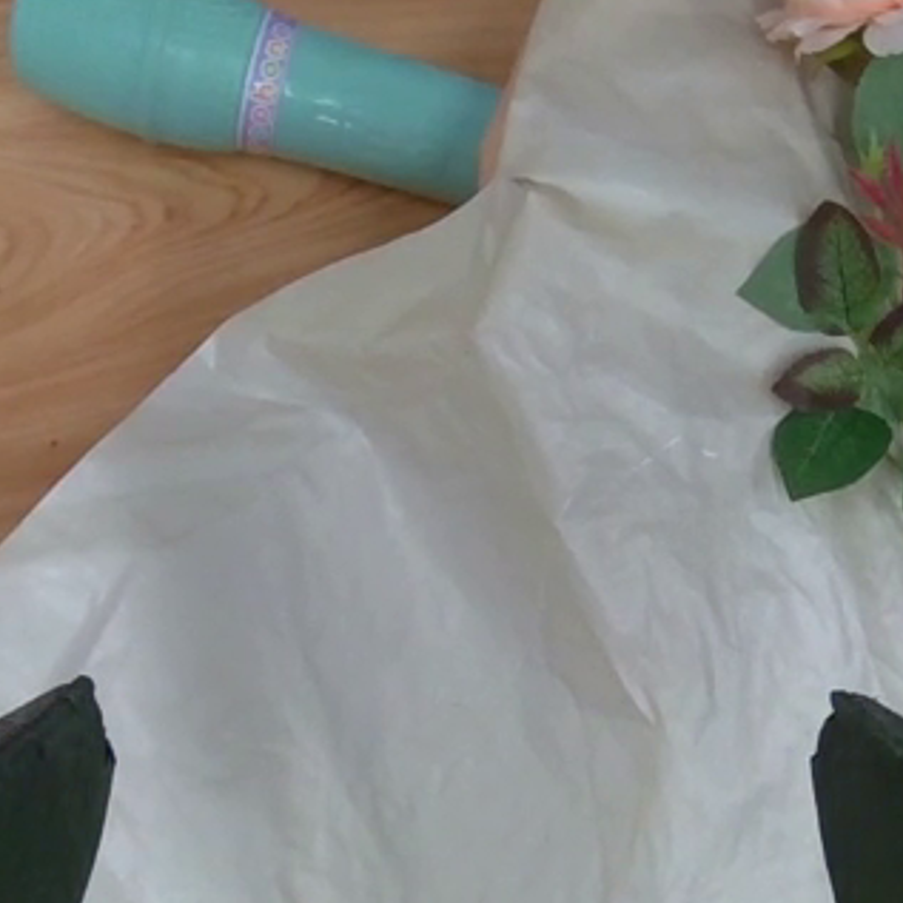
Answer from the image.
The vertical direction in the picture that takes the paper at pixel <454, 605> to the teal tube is up.
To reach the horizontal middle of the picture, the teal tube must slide right.
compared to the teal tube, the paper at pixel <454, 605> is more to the right in this shot.
